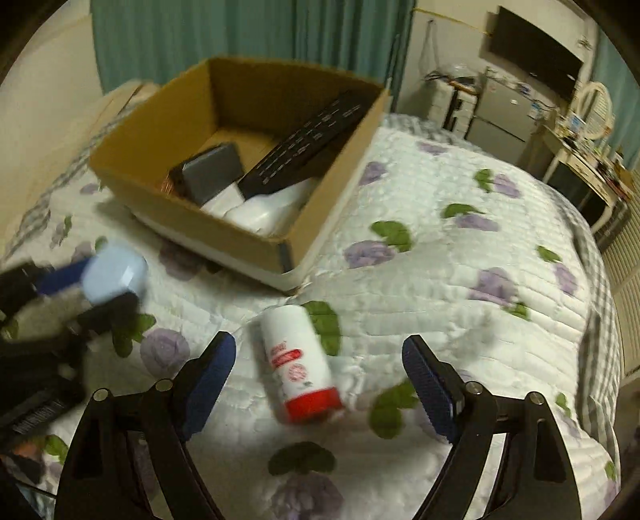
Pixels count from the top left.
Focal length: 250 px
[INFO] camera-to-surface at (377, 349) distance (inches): 6.1
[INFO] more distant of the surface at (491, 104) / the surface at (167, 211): surface at (491, 104)
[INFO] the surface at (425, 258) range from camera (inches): 6.9
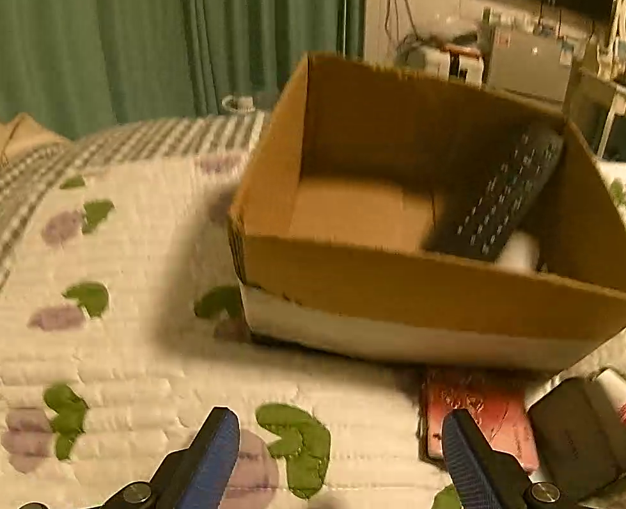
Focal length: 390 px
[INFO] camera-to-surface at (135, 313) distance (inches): 9.5
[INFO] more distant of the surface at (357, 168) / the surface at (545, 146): surface at (357, 168)
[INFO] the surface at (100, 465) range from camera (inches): 6.0
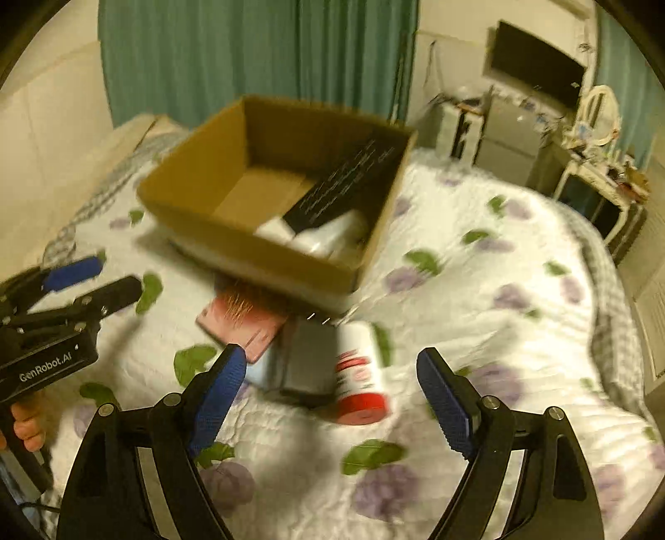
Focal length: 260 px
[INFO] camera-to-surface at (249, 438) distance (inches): 5.9
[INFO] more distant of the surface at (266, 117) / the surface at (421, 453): surface at (266, 117)
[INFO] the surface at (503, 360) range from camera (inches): 5.8
